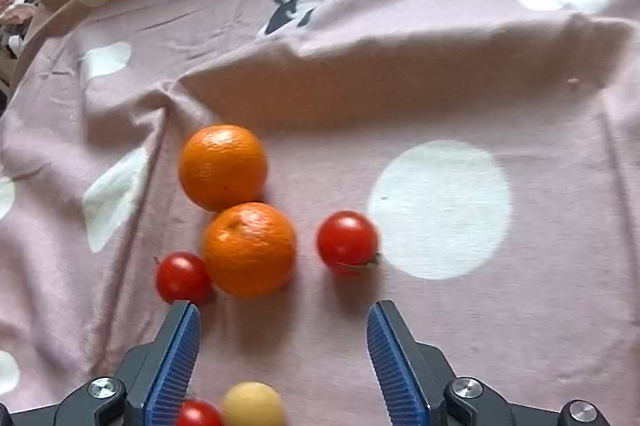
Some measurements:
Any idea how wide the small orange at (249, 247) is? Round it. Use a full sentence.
A gripper closing on the small orange at (249, 247) needs an opening of about 0.04 m.
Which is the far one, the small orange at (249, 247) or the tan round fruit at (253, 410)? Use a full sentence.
As for the small orange at (249, 247) and the tan round fruit at (253, 410), the farther away is the small orange.
